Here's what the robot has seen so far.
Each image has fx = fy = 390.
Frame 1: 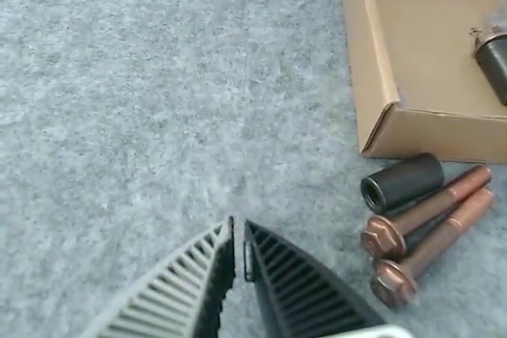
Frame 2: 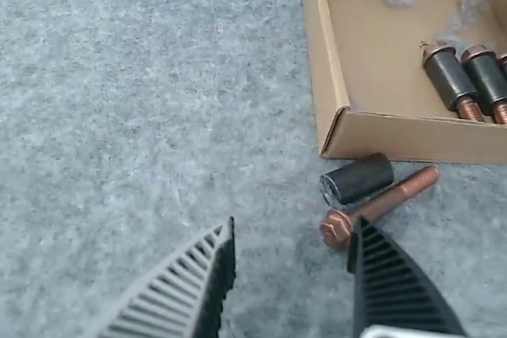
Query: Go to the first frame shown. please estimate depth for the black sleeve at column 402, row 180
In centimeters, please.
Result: 17.8
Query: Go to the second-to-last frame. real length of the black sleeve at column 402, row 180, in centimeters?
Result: 3.9
